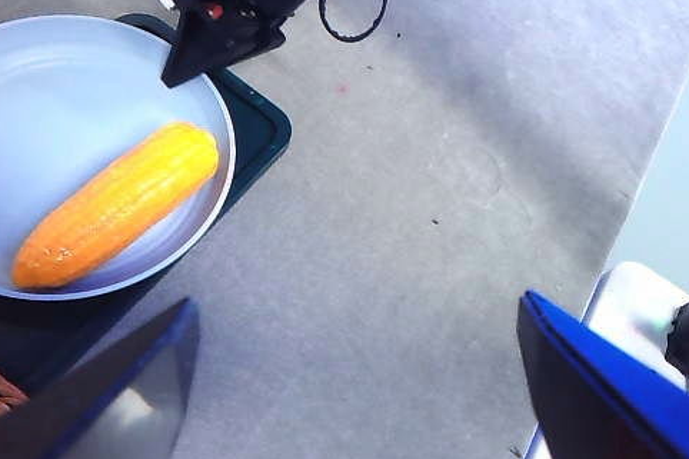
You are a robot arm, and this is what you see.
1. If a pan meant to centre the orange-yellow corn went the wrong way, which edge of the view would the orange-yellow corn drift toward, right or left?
Left
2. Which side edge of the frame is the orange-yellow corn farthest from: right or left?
Right
